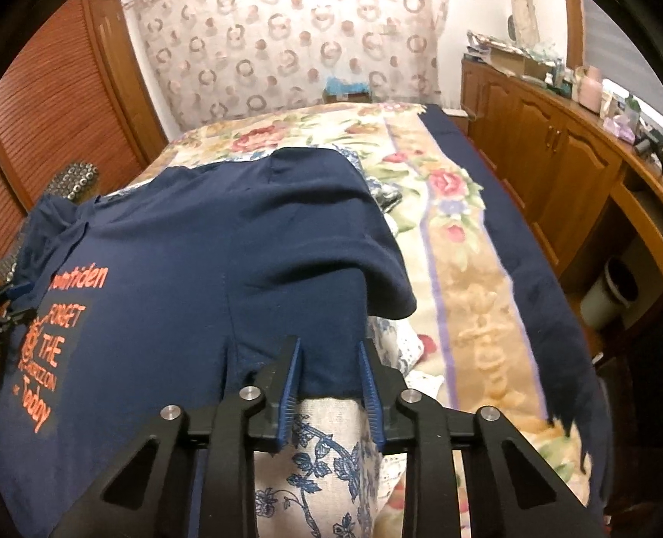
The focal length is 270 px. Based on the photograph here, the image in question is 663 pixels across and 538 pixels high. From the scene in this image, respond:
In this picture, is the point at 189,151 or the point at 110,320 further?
the point at 189,151

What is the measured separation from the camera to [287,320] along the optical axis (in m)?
0.136

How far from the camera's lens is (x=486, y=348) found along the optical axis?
352mm

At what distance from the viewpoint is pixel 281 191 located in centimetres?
18.9

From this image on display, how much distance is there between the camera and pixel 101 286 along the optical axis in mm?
178

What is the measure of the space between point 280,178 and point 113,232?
21.1 centimetres

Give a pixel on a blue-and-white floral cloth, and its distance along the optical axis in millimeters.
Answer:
[319,472], 88 millimeters

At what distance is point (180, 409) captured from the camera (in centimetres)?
6.4

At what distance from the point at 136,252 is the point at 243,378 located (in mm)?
172

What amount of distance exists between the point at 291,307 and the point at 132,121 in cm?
152.0

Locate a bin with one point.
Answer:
[611,292]

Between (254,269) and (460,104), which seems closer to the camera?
(254,269)

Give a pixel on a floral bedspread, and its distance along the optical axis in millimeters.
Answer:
(465, 257), 473 millimeters

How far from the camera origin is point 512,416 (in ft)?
0.891

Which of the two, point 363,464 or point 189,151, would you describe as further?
point 189,151

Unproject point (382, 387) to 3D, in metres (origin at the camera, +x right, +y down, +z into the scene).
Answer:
(0.017, 0.040, 0.082)

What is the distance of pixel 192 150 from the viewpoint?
3.469 feet

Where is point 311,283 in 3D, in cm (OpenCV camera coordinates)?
(-1.1, 0.8, 15.0)

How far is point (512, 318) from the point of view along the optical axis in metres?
0.375

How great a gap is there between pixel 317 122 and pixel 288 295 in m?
1.109
